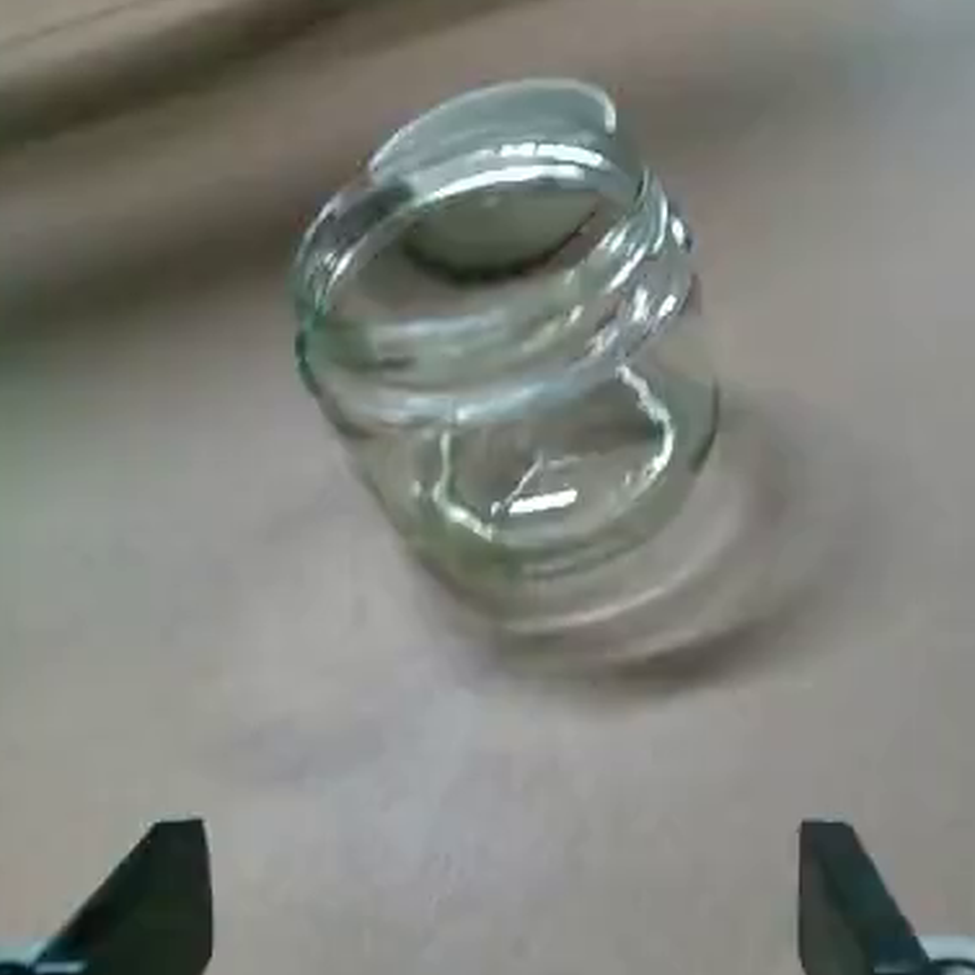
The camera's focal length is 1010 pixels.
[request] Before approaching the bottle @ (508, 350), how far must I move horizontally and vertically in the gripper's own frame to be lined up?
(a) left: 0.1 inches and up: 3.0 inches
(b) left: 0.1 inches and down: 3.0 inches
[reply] (a)
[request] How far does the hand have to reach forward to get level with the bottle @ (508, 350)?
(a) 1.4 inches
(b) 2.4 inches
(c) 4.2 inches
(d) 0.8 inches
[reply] (a)
